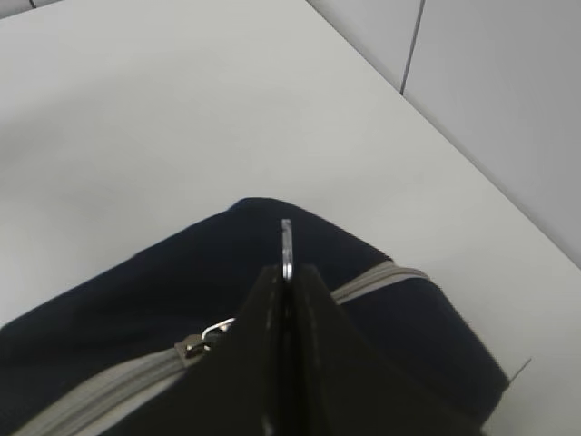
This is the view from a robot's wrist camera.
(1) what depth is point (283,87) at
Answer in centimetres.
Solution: Maybe 52.2 centimetres.
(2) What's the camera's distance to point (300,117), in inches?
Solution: Point (300,117) sits about 19.4 inches away.
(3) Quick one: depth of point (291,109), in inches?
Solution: Somewhere near 19.7 inches.
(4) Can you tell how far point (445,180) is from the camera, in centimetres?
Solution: Estimated at 43.3 centimetres.
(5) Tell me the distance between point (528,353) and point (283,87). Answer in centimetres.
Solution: approx 36.2 centimetres
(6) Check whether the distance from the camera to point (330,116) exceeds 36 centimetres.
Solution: yes
